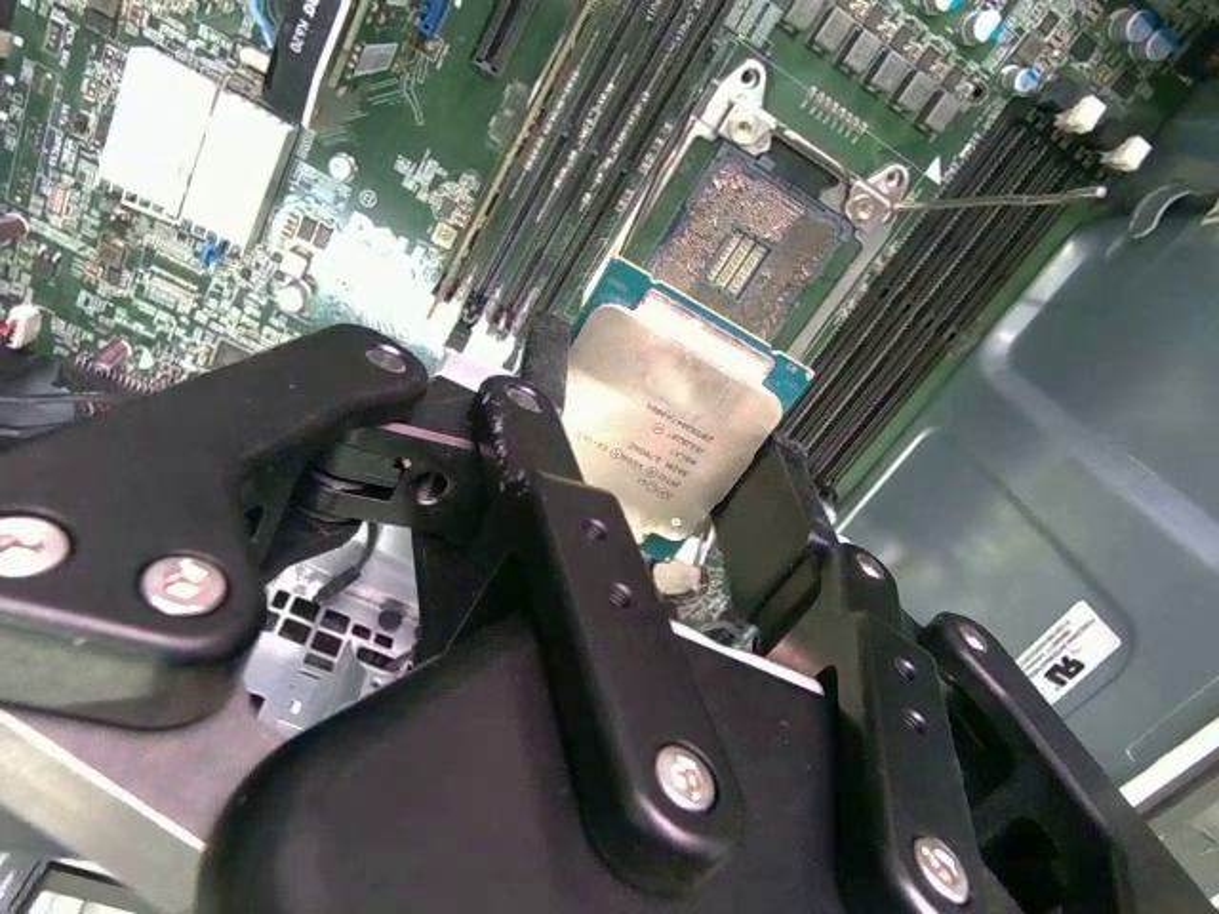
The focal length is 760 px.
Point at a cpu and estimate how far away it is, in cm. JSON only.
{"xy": [677, 431], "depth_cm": 14.1}
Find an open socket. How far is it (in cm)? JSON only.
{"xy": [764, 240], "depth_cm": 24.2}
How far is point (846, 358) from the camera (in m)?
0.266
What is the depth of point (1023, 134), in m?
0.230
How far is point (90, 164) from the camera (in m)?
0.225
